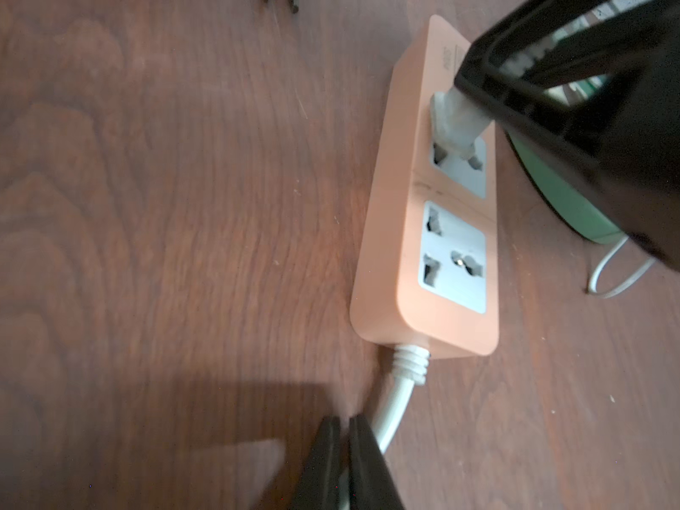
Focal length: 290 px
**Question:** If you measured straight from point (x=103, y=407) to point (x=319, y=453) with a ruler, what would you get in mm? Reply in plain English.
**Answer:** Looks like 54mm.

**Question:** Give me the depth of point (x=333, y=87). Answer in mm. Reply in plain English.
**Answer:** Point (x=333, y=87) sits about 135mm away.

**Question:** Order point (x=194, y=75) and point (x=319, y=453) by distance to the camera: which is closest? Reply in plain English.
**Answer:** Looks like point (x=319, y=453).

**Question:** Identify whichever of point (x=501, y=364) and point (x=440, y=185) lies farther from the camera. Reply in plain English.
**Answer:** Point (x=501, y=364) is deeper.

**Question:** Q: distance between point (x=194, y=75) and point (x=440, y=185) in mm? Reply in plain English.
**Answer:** I'd say 97mm.

